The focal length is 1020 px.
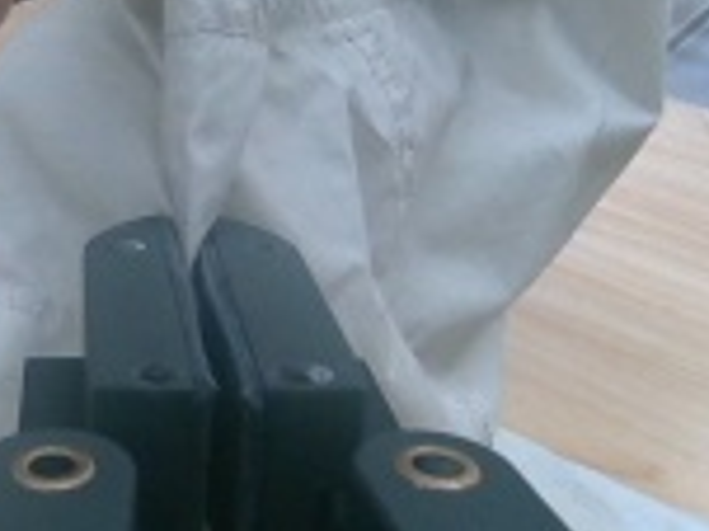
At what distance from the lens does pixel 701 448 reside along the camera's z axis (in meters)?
0.32

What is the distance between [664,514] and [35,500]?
247mm

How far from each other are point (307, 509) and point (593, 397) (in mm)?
260

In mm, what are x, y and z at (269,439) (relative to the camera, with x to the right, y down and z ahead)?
(-7, 13, 79)

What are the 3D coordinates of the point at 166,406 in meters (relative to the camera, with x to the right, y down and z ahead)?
(-0.014, 0.011, 0.077)

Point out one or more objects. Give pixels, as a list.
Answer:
- shirt (373,124)

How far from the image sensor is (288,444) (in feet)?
0.26

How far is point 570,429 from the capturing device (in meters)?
0.32

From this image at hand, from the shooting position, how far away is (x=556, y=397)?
326 millimetres

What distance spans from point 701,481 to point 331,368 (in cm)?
24.8

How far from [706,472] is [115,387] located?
10.39 inches

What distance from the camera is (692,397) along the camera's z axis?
338 millimetres

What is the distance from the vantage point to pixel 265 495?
3.14 inches

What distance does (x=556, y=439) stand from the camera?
0.31 metres

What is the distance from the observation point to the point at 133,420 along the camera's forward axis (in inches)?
3.03
